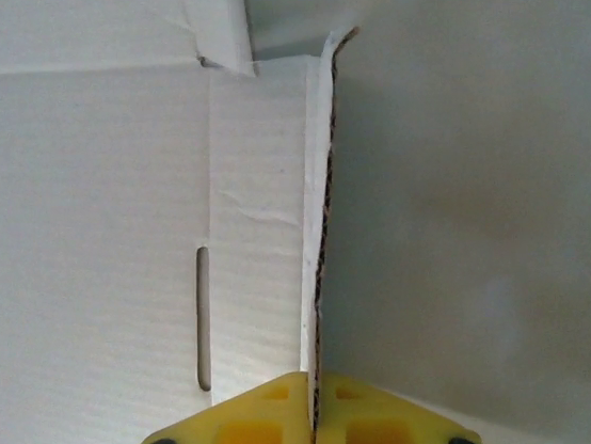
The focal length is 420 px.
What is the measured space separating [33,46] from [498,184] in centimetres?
12.8

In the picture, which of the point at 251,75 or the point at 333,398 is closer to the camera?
the point at 333,398

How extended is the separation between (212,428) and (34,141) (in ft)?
0.34

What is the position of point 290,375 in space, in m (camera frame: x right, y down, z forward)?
(-0.001, 0.032, 0.087)

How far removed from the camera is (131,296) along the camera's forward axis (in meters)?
0.12

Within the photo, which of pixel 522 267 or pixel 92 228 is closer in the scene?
pixel 522 267

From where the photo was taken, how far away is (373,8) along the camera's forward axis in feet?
0.29

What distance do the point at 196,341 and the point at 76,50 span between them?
86 millimetres

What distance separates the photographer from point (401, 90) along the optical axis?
3.51 inches

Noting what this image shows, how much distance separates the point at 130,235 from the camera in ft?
0.38

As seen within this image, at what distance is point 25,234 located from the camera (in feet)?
0.42

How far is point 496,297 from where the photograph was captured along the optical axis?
87 millimetres

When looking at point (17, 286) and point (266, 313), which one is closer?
point (266, 313)

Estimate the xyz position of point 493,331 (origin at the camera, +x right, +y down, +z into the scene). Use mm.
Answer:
(42, 23, 87)

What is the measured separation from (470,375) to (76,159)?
11.7 cm

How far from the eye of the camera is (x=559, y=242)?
0.268ft

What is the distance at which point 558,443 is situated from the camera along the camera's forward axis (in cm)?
8.5

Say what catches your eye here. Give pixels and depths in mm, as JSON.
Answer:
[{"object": "paper box", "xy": [93, 188], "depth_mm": 119}]
